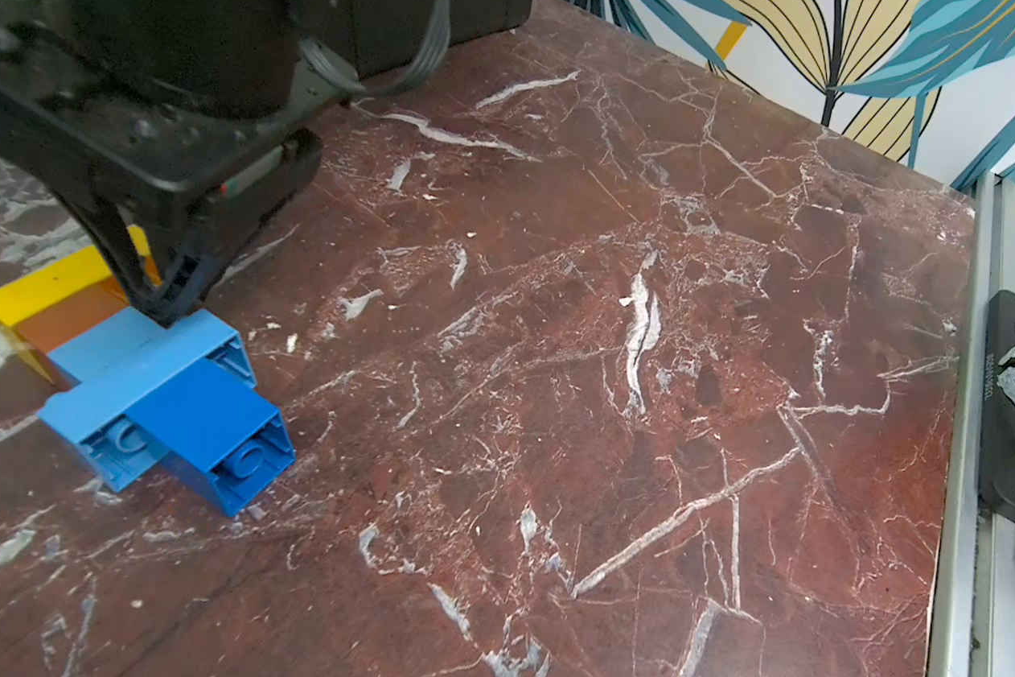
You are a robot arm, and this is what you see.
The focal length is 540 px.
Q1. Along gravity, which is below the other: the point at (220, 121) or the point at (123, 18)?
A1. The point at (220, 121)

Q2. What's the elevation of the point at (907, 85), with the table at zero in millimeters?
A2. 37 mm

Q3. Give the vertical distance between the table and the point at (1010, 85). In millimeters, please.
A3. 67 mm

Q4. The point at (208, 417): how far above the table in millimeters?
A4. 32 mm

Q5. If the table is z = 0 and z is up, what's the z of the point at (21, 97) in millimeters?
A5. 128 mm

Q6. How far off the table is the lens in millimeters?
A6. 207 mm

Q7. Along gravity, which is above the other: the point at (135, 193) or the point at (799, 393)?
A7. The point at (135, 193)

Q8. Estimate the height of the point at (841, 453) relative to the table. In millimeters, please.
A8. 0 mm

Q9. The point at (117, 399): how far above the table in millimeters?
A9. 33 mm

